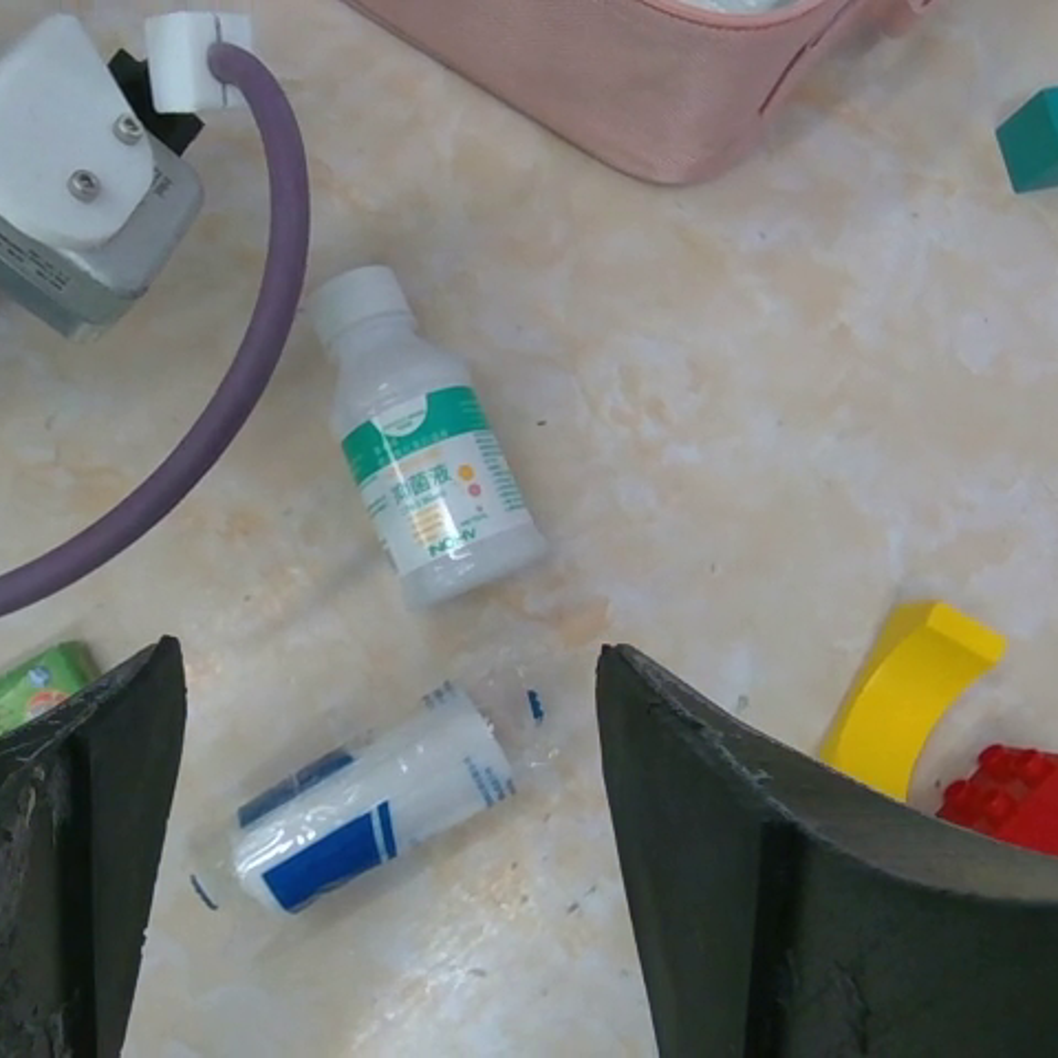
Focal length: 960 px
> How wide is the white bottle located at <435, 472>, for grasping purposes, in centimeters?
It measures about 4.3 centimeters.
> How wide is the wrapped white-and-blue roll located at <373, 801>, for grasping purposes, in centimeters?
It measures about 3.4 centimeters.
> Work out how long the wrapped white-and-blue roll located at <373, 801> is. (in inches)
About 3.2 inches.
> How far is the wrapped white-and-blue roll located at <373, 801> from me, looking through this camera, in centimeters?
Around 26.7 centimeters.
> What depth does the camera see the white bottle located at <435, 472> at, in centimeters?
About 26.6 centimeters from the camera.
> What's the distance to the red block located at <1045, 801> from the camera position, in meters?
0.271 meters, roughly.
